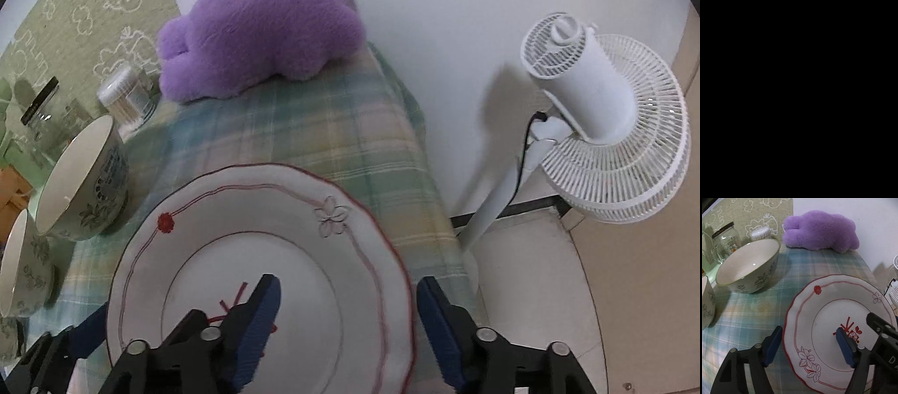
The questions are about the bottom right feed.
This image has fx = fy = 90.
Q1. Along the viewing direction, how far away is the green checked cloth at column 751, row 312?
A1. 14.7 cm

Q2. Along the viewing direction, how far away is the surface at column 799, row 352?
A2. 8.6 cm

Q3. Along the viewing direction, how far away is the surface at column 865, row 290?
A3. 12.9 cm

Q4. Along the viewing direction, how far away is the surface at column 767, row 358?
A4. 6.3 cm

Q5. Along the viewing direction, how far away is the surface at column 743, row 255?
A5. 15.9 cm

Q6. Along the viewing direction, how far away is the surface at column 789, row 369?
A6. 9.7 cm

